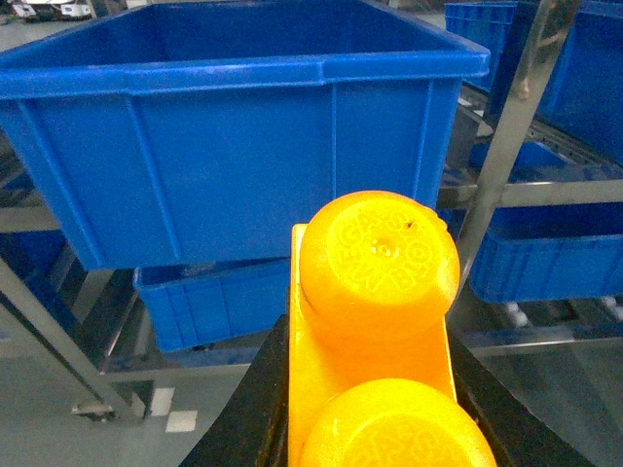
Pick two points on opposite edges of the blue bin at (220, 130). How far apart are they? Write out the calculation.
Physical size ~ 32.5 cm
Edges: (13, 143), (453, 117)
Size in the image = sqrt((453 - 13)**2 + (143 - 117)**2) = 441 px
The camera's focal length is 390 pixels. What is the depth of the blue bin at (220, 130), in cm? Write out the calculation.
Distance from the camera = focal length * physical size / size in the image = 390 * 32.5 / 441 = 28.7 cm
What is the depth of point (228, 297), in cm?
75.9
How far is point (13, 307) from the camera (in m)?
0.642
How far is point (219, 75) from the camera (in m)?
0.253
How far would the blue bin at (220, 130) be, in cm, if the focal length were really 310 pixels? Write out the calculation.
Distance from the camera = focal length * physical size / size in the image = 310 * 32.5 / 441 = 22.8 cm
